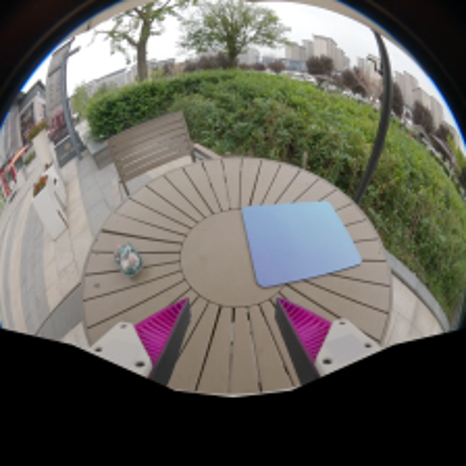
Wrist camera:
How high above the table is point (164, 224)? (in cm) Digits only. 0.0
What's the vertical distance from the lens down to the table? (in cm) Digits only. 32.9
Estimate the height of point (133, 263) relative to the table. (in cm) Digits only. 2.3
